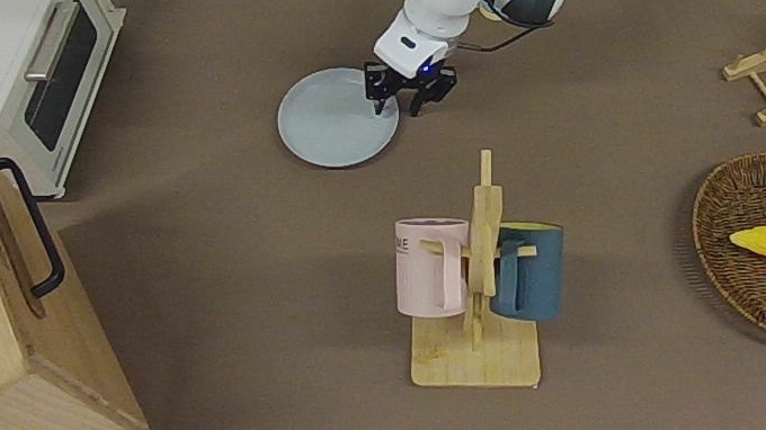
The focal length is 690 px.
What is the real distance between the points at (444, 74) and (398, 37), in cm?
15.1
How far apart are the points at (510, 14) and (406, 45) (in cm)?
14.5
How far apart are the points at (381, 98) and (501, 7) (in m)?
0.242
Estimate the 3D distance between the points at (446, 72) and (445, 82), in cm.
1.5
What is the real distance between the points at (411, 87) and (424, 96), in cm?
3.3
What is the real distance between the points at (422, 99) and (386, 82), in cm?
6.6
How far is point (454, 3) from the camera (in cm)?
84.5
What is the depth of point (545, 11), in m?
0.894
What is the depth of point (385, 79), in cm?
103.5
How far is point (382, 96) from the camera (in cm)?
103.5
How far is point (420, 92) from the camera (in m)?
1.035
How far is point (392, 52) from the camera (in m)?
0.886
